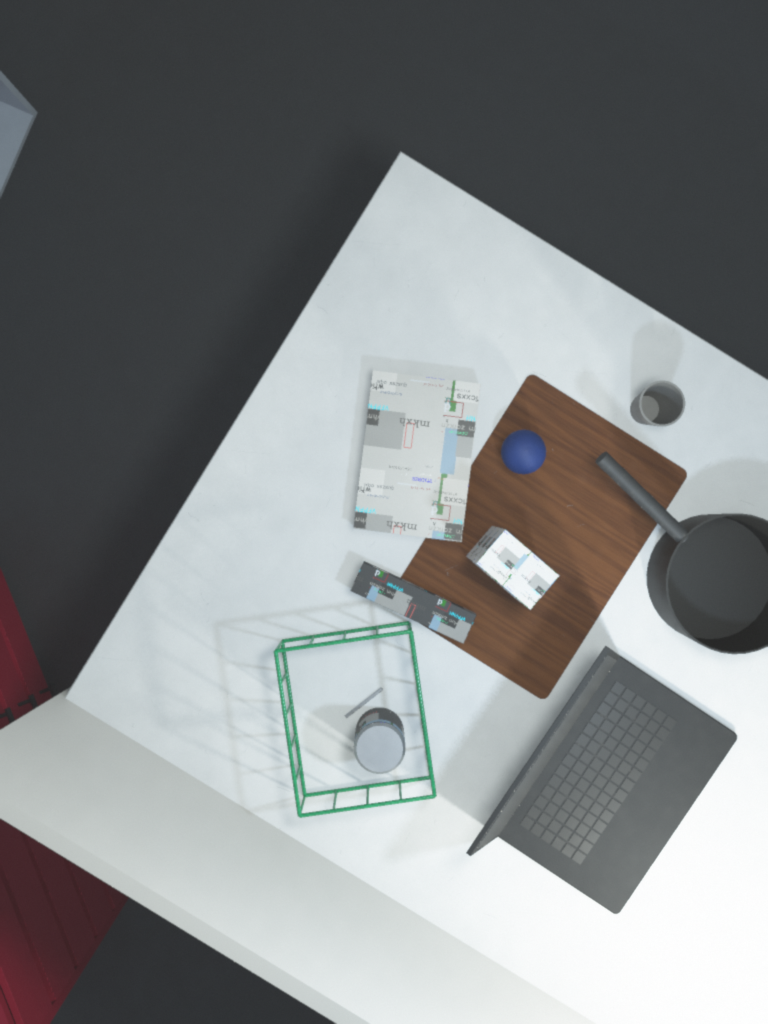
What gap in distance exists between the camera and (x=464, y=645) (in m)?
1.521

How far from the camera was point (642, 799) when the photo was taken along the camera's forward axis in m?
1.515

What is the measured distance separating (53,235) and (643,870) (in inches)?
68.45

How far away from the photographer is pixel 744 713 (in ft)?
5.005

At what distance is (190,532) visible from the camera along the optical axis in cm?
151.9

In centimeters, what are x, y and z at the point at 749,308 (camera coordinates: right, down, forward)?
(80.4, -44.7, 218.9)

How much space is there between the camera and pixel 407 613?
4.871 feet

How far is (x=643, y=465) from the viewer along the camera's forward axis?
1518 millimetres

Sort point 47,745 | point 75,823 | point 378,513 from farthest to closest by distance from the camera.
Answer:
point 378,513, point 47,745, point 75,823

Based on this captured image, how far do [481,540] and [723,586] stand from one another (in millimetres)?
379

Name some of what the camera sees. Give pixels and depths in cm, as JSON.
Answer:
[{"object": "box", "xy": [413, 602], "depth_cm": 148.4}, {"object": "pot", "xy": [706, 572], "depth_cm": 151.8}]

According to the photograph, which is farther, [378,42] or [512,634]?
[378,42]

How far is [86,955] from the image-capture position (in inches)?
74.70

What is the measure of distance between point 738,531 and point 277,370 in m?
0.744

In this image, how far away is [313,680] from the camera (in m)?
1.523

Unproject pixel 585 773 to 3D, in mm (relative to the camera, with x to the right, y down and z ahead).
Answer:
(306, 397, 1513)

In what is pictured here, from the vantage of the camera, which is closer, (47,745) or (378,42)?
(47,745)

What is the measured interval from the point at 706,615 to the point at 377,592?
19.86 inches
